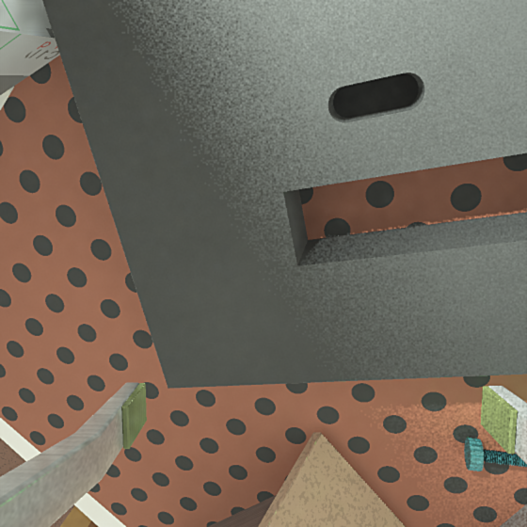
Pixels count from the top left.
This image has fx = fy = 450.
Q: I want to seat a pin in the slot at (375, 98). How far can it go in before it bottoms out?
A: About 2.1 cm
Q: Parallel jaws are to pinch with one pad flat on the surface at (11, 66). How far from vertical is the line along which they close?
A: About 90°
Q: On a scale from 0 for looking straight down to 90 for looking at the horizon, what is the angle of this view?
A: About 25°
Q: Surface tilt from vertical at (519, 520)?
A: About 0°
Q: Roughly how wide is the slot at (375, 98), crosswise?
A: About 1.1 cm
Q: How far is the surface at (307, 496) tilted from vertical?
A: About 29°
